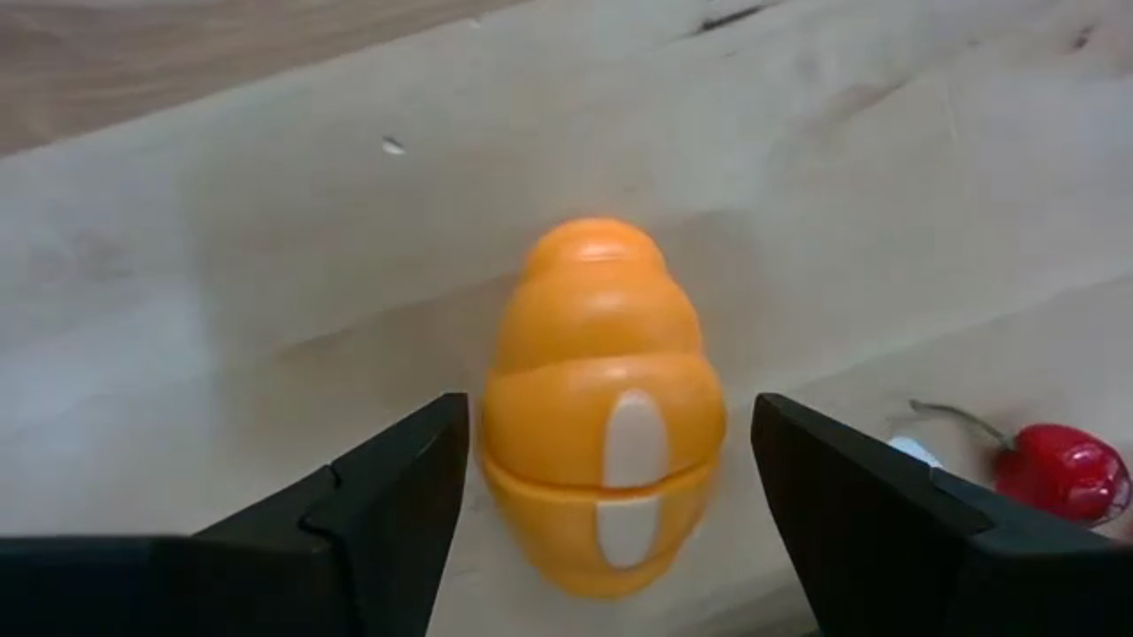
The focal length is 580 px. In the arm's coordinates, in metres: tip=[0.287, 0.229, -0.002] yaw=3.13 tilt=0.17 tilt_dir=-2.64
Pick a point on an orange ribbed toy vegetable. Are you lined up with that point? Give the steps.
Orange ribbed toy vegetable: at (604, 400)
Where the gripper would land: (623, 424)
Gap right in the image: about -0.007 m
Gap up in the image: about 0.013 m
Image right, in the arm's axes = (cos(yaw), sin(yaw)) = (cos(3.13), sin(3.13)) = (-1.000, 0.012)
Image up, in the arm's axes = (-sin(yaw), cos(yaw)) = (-0.012, -1.000)
Move = gap right * image right + gap up * image up = -0.007 * (-1.000, 0.012) + 0.013 * (-0.012, -1.000) = (0.007, -0.013) m
New position = tip + move = (0.287, 0.229) + (0.007, -0.013) = (0.294, 0.216) m
Length of the move = sqrt(0.007^2 + (-0.013)^2) = 0.015 m
Lined up (within 0.02 m)? 0.015 < 0.02, so yes
